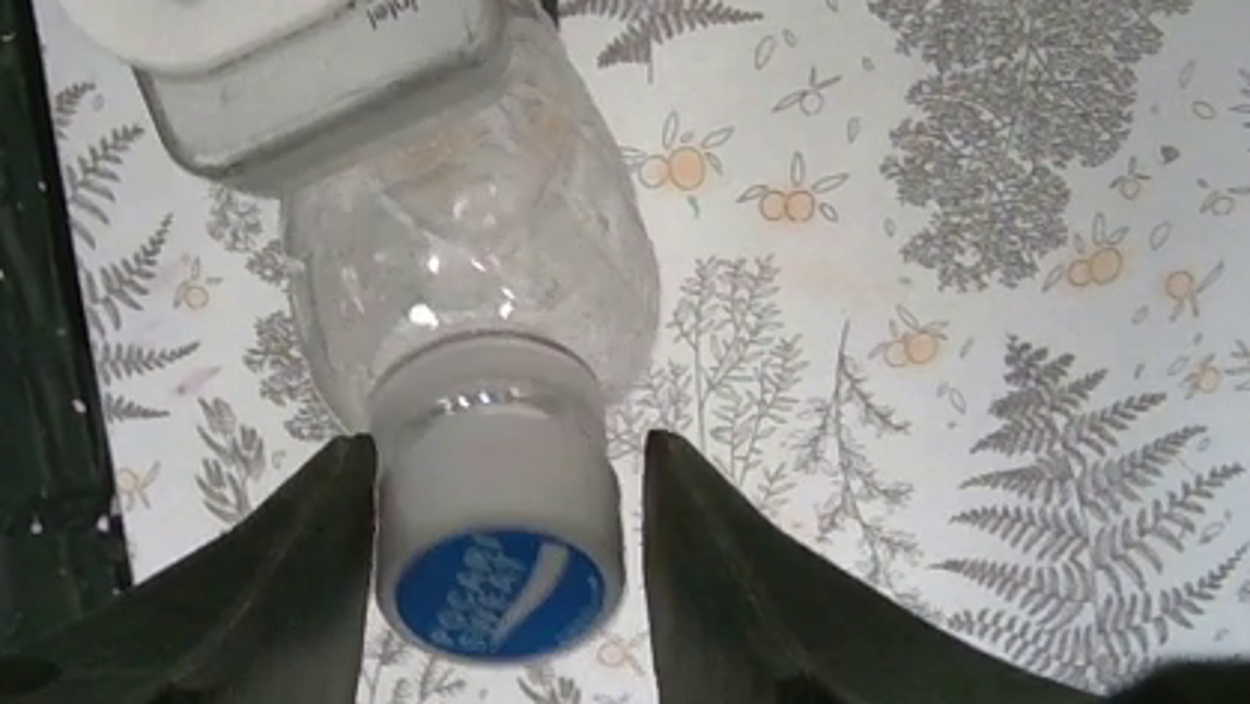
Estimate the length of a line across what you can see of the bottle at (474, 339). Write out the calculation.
Physical size ≈ 5.0 cm
Edges: (318, 386), (656, 286)
Size in pixels = √((656 − 318)² + (386 − 286)²) = 352 px
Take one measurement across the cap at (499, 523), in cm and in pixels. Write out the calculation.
Physical size ≈ 3.9 cm
Edges: (496, 335), (502, 660)
Size in pixels = √((502 − 496)² + (660 − 335)²) = 325 px
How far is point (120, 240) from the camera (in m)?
0.376
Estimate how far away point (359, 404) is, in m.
0.158
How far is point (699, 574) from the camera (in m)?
0.100
